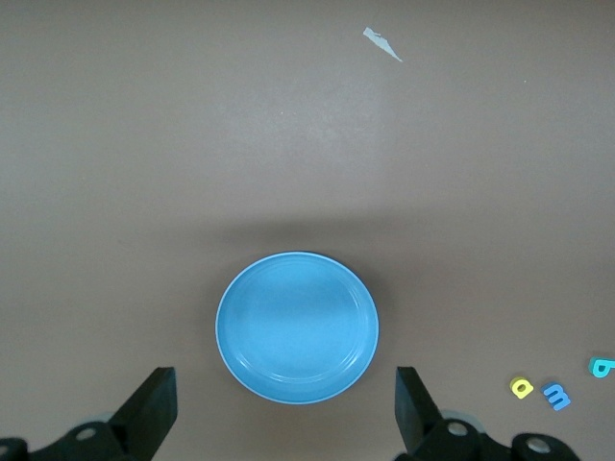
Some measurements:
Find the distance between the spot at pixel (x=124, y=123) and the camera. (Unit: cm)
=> 43.1 cm
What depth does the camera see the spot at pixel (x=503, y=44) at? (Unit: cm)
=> 41.7 cm
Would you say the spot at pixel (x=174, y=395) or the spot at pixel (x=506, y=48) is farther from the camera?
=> the spot at pixel (x=506, y=48)
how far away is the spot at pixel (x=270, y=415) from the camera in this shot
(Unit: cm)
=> 49.9 cm
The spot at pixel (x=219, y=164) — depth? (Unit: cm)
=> 44.0 cm
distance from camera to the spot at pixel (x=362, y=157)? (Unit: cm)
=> 43.9 cm
